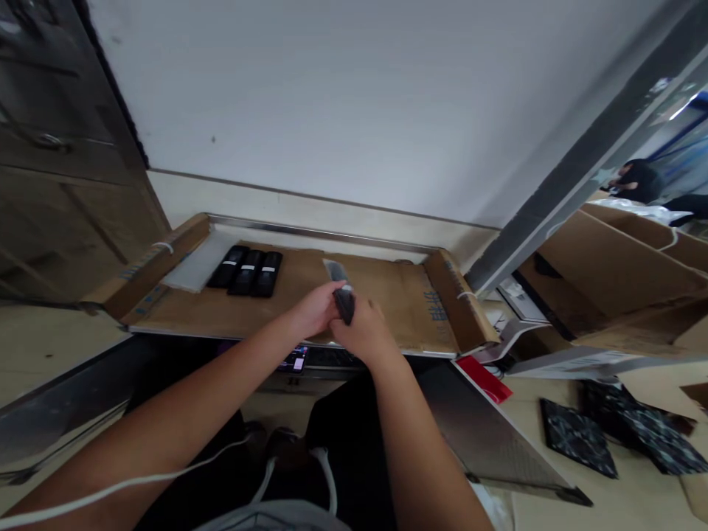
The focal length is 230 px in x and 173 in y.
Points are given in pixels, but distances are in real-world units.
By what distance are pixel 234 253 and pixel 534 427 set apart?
149.0 centimetres

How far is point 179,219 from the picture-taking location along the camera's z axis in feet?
1.88

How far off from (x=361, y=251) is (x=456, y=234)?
259mm

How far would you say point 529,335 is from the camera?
4.272 feet

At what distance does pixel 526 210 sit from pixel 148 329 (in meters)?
0.73

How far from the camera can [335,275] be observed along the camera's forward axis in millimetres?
442

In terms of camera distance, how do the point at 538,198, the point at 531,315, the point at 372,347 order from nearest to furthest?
the point at 372,347
the point at 538,198
the point at 531,315

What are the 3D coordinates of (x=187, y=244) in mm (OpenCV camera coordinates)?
(-349, -58, 475)

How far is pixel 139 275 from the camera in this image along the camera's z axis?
35.9 centimetres

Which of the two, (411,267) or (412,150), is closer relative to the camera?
(412,150)

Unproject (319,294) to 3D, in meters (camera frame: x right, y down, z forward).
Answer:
(-0.051, 0.057, 0.346)

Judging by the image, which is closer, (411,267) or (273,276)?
(273,276)

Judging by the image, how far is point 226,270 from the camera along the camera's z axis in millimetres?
498

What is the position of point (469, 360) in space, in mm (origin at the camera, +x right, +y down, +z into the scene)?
(427, 464, 883)

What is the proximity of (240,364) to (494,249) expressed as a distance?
532 millimetres

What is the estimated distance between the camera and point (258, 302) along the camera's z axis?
0.47 meters

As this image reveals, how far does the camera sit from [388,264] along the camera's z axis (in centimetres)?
64.9

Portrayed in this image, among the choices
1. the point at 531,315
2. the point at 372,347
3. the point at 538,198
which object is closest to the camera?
the point at 372,347

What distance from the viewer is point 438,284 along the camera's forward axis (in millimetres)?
586

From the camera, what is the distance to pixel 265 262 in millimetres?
541

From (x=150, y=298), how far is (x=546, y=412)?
1.62 meters

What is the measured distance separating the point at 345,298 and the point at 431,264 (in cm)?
33.5
